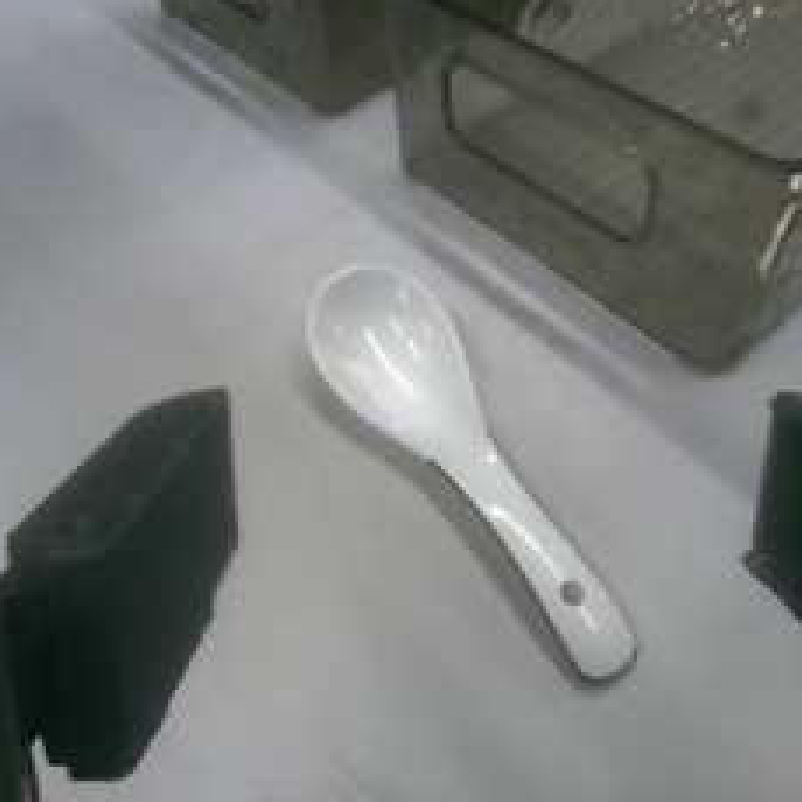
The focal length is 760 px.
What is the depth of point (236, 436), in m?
0.225
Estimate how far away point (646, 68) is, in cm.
33.4
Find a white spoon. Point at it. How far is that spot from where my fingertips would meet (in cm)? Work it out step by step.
Where the fingertips would meet: pixel (486, 426), depth ≈ 11.2 cm
White spoon: pixel (383, 337), depth ≈ 23.5 cm
Forward = object depth − fingertip depth = 23.5 − 11.2 = 12.3 cm
Right of the fingertips ≈ -2.2 cm
Down from the fingertips ≈ -2.0 cm
Straight-line distance = √(forward² + right² + down²) = √(12.3² + (-2.2)² + (-2.0)²) = 12.7 cm
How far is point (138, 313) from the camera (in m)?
0.258
